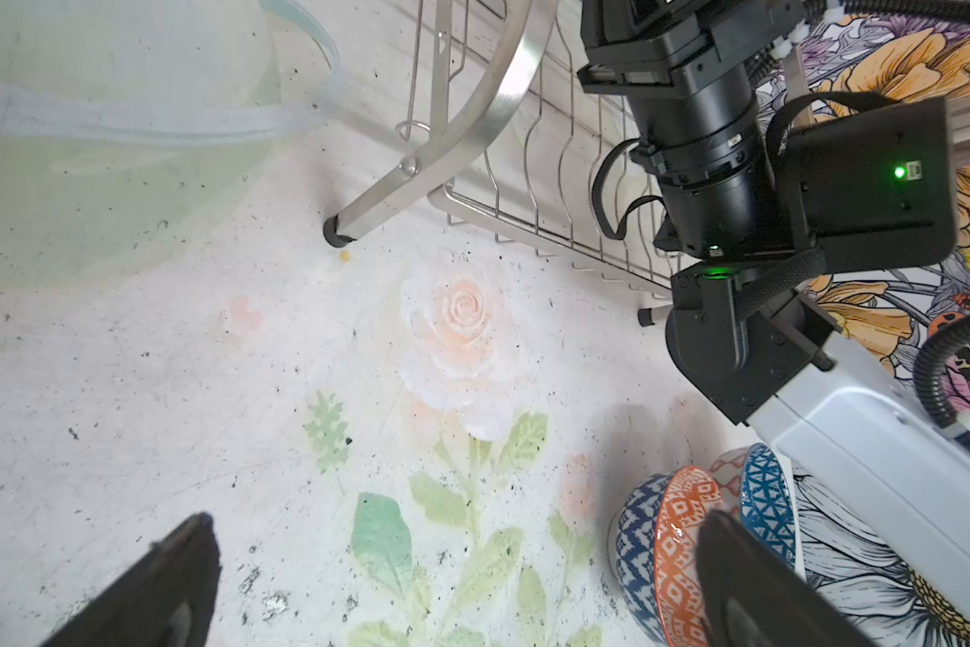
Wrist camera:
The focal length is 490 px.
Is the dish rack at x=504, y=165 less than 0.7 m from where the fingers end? Yes.
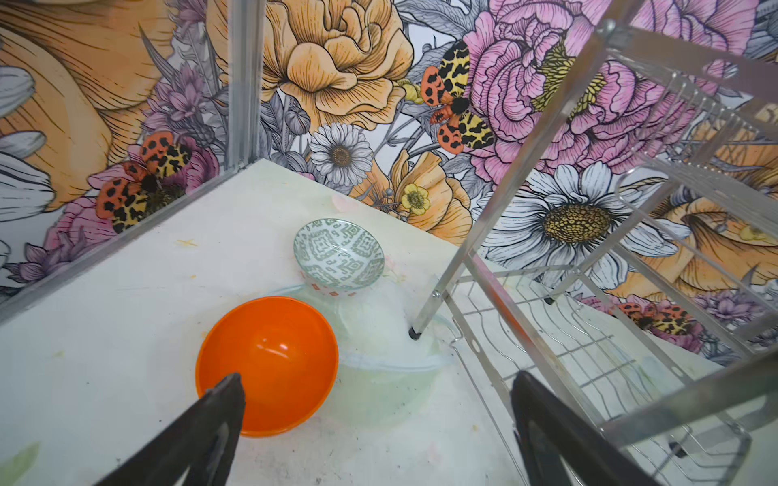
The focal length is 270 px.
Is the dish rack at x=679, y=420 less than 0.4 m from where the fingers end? Yes.
